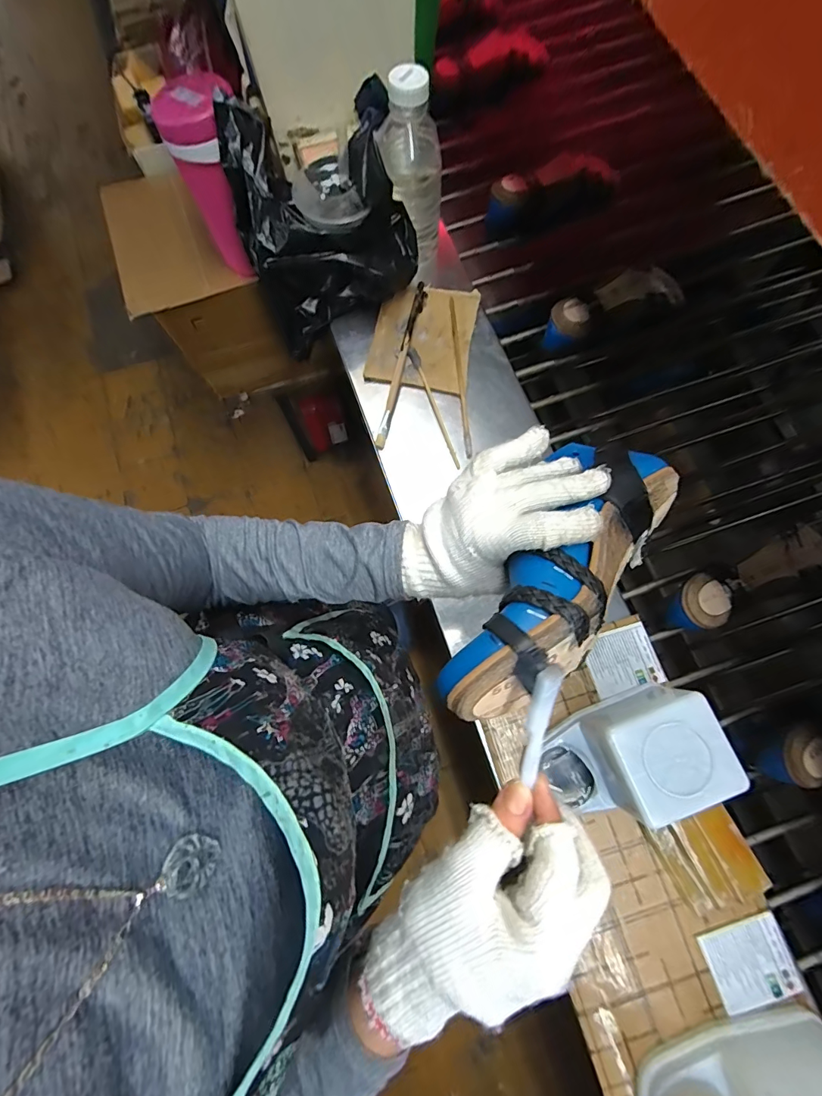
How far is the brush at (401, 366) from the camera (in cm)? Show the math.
Edge pixels: (424, 283), (377, 449)
Actual span parallel to the image plane ≈ 25.4 cm
Apparent span = √((424 - 377)² + (449 - 283)²) = 173 px
Focal length ≈ 440 px
Distance from the camera = focal length · actual span / apparent span = 440 · 25.4 / 173 = 64.6 cm
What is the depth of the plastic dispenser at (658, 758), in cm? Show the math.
Edge pixels: (558, 798), (722, 726)
Actual span parallel to the image plane ≈ 19.1 cm
Apparent span = √((722 - 558)² + (798 - 726)²) = 179 px
Distance from the camera = focal length · actual span / apparent span = 440 · 19.1 / 179 = 46.9 cm
